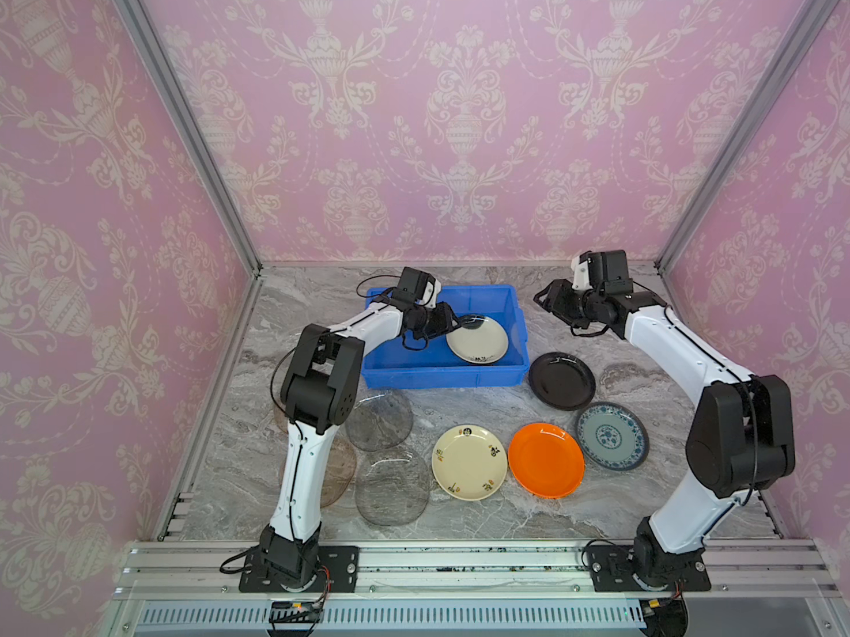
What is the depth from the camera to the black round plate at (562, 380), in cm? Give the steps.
Actual size: about 13.8 cm
Edge pixels: (541, 401), (582, 360)
Size in pixels = sqrt((582 - 541)^2 + (401 - 360)^2) = 58 px
Focal length: about 430 px
Distance from the camera = focal length * actual size / size in pixels = 430 * 13.8 / 58 = 102.3 cm
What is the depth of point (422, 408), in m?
0.95
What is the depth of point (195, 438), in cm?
96.6
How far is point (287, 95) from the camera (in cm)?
90.1
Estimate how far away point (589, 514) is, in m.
0.82
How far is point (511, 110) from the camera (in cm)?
92.1
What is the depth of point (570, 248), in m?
1.23
